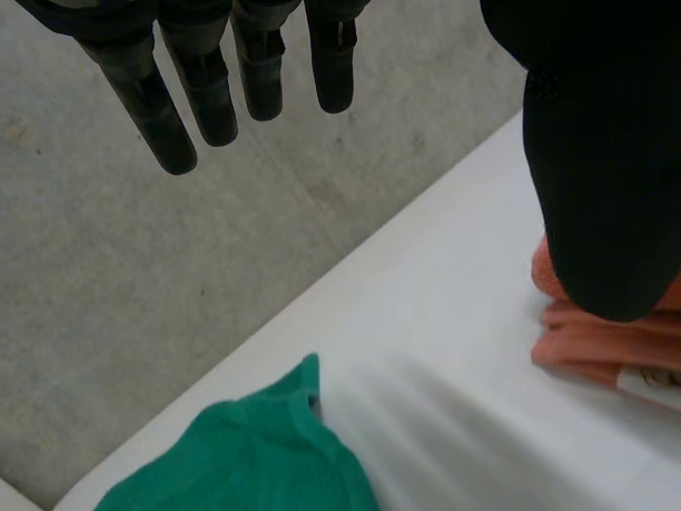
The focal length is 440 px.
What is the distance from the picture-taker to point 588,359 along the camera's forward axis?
0.750ft

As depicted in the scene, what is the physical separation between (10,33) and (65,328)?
1.239 ft

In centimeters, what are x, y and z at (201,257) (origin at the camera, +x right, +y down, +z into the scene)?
(-20.3, 0.3, 64.2)

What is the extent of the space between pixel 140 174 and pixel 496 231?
0.472 meters

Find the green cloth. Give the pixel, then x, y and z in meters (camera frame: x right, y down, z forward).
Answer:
(255, 472), at (-0.069, 0.176, 0.350)

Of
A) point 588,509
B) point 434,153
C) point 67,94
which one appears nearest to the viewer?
point 588,509

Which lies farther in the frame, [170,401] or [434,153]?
[434,153]

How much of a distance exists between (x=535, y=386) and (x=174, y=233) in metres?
0.524

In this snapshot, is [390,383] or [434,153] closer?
[390,383]

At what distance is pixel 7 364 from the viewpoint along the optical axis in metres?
0.579

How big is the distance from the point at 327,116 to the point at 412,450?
1.743 ft

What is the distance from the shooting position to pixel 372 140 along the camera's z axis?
0.706 meters

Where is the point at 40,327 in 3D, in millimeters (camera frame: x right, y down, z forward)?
(-405, 98, 586)

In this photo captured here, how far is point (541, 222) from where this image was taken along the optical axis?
407 millimetres

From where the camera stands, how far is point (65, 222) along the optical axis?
582 mm

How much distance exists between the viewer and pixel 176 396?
0.652 meters

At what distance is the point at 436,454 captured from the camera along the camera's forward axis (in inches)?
10.21

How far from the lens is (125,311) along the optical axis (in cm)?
61.7
